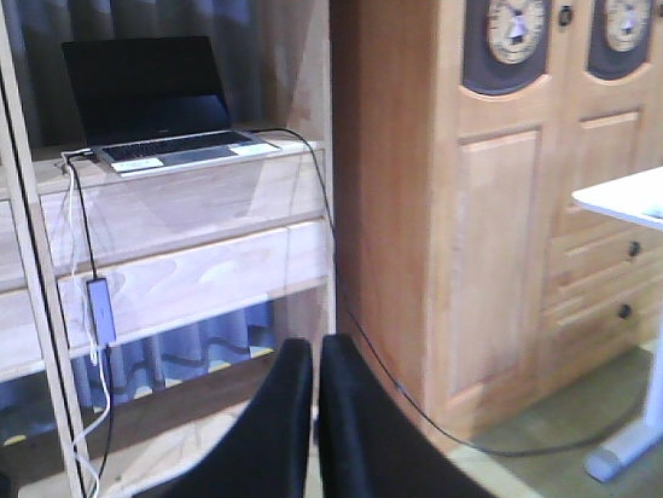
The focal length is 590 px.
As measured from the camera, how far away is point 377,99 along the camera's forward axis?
1.268 metres

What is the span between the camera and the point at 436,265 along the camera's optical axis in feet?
4.207

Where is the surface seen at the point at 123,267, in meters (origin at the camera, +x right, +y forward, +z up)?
(-0.377, 1.083, -0.034)

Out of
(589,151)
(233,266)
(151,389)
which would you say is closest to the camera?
(233,266)

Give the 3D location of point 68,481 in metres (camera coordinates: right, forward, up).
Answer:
(-0.550, 1.264, -0.485)

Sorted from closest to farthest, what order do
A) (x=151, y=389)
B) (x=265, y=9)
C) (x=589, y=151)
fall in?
(x=265, y=9) < (x=589, y=151) < (x=151, y=389)

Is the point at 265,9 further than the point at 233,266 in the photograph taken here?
Yes

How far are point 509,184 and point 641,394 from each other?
81.8cm

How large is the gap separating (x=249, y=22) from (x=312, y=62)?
11.79 inches

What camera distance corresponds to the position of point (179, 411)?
4.857 ft

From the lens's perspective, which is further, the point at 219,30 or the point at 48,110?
the point at 219,30

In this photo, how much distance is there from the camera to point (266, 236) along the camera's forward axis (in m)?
1.228

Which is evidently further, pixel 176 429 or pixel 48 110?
pixel 176 429

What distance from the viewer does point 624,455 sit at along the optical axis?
1.440 m

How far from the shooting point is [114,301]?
1092 mm

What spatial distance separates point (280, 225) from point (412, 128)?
334 millimetres

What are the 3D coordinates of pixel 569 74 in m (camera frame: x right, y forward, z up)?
(0.528, 1.340, 0.389)

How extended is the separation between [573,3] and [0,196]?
1.173 m

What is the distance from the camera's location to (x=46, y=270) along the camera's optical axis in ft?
3.328

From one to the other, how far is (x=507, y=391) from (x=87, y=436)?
3.358 ft

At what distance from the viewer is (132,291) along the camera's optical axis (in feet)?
3.631

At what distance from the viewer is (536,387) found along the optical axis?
165.8cm

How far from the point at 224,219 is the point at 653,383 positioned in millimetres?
1125
